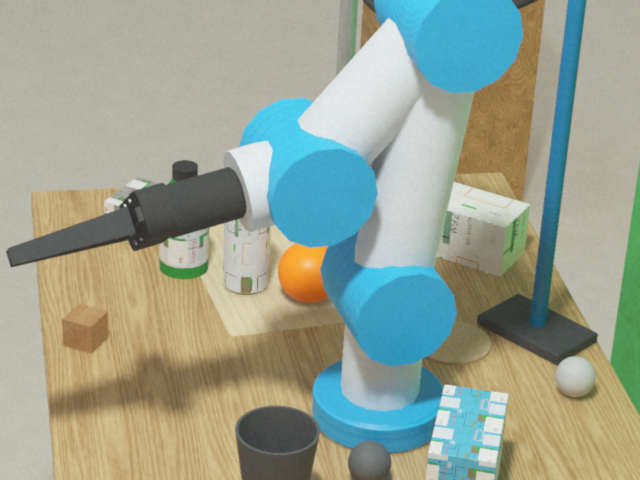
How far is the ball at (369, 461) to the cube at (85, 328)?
Measured in 3D, the distance from the ball at (369, 461) to the cube at (85, 328) is 0.38m.
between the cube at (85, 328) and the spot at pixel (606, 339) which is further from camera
Seen from the camera, of the cube at (85, 328) and the spot at pixel (606, 339) the further one is the spot at pixel (606, 339).
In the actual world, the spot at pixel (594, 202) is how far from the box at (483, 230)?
The Euclidean distance from the spot at pixel (594, 202) to the box at (483, 230) measures 2.03m.
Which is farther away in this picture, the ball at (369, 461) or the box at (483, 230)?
As for the ball at (369, 461) and the box at (483, 230), the farther away is the box.
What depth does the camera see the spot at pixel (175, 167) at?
The distance from the camera to the spot at pixel (175, 167) is 2.08m.
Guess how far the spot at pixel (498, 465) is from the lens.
The estimated depth of the spot at pixel (498, 465) from the camera is 1.79m.
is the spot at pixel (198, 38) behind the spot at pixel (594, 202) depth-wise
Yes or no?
yes
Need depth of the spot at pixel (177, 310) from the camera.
Looking through the camera, the spot at pixel (177, 310) is about 2.06m away.
